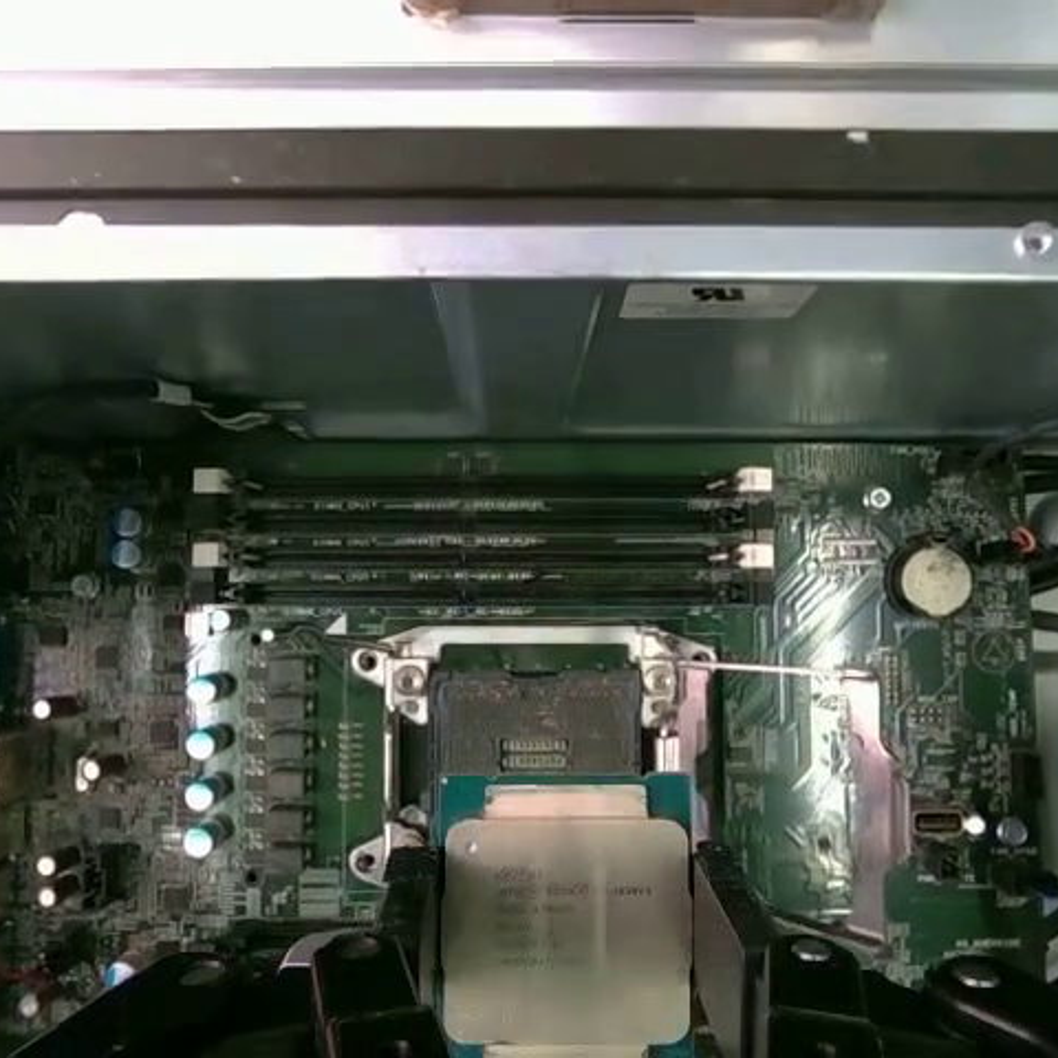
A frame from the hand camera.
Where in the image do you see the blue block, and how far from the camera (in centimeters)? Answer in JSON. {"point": null, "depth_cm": null}
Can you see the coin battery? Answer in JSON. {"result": true}
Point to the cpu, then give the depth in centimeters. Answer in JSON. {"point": [563, 913], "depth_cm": 15.0}
